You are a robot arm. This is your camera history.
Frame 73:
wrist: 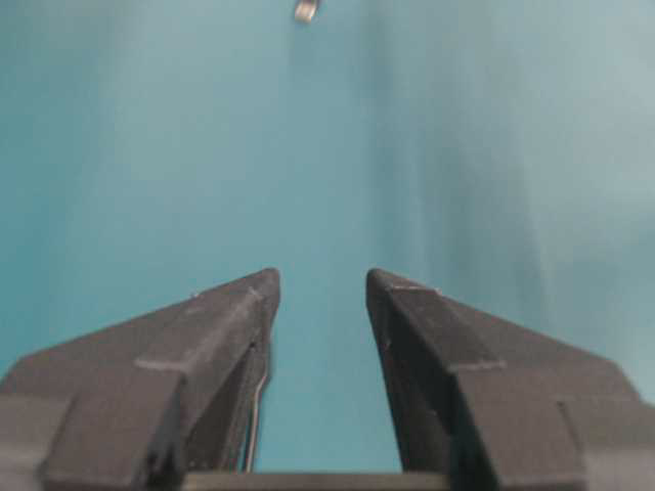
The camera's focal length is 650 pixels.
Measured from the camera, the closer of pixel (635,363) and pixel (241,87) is pixel (635,363).
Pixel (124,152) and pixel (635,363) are 31.9 cm apart.
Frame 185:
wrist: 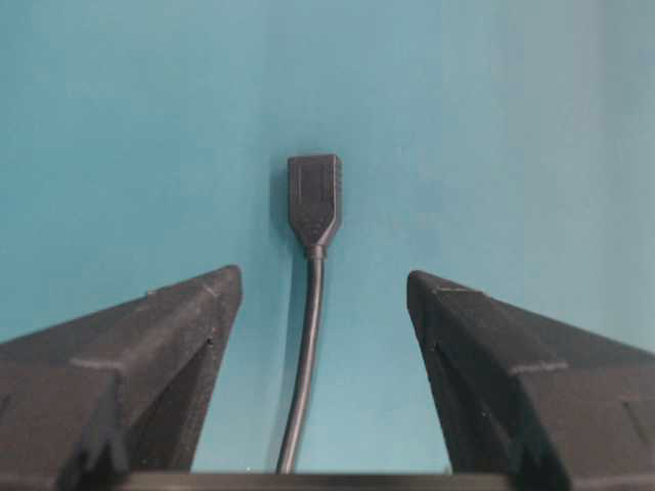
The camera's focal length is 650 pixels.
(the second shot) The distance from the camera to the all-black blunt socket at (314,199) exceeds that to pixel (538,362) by 13.0 cm.
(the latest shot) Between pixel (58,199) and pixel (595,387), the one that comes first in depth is pixel (595,387).
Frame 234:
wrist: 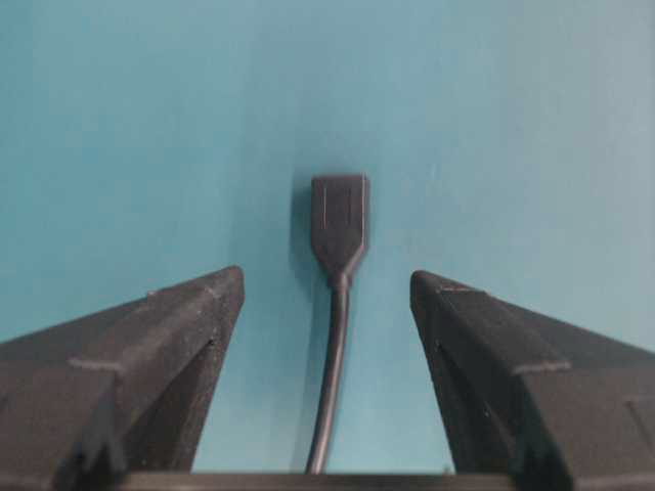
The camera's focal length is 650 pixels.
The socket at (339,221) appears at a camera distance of 19.4 cm.
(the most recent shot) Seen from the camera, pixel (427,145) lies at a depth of 20.4 cm.
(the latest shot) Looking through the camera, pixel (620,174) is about 20.1 cm away.
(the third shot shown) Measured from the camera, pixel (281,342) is 20.1 cm away.
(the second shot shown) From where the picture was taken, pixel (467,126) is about 22.2 cm away.
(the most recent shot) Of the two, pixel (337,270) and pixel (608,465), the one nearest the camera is pixel (608,465).
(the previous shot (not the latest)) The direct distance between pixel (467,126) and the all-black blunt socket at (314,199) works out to 5.9 cm.
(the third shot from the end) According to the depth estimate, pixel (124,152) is 40.5 cm from the camera.
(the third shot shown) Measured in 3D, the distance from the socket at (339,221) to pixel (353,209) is 0.6 cm.
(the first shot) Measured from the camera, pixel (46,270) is 36.8 cm away.
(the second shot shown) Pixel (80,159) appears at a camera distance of 22.7 cm.
